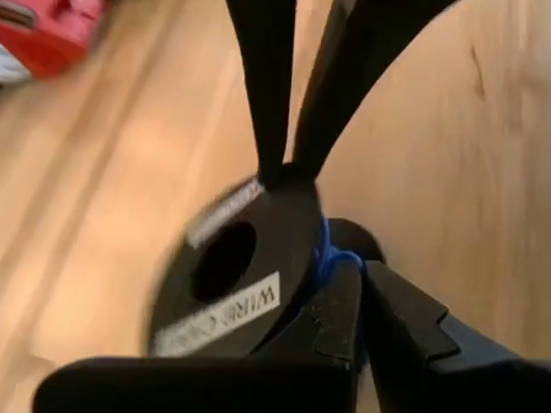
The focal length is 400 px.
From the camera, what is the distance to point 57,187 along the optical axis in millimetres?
266

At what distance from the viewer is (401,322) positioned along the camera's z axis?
0.067 m

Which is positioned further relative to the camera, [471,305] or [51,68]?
[51,68]

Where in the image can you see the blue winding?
[320, 253]

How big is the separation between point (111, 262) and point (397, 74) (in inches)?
6.83

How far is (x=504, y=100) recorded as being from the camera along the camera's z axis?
145 mm

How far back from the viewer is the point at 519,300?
0.403 ft

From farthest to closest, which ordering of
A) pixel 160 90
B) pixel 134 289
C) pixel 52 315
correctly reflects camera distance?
pixel 160 90 > pixel 52 315 > pixel 134 289

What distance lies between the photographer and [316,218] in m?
0.102

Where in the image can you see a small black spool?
(226, 279)

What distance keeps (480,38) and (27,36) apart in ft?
0.985

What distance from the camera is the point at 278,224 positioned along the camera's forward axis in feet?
0.354

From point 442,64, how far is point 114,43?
249 millimetres

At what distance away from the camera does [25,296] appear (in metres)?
0.243

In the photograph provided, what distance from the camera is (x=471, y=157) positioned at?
145 millimetres

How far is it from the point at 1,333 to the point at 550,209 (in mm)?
279

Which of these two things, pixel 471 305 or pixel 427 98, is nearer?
pixel 471 305

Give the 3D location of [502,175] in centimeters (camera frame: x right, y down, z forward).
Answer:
(8.4, -1.2, 13.9)

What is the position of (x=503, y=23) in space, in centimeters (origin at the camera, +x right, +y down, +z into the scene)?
(9.5, -7.6, 15.7)
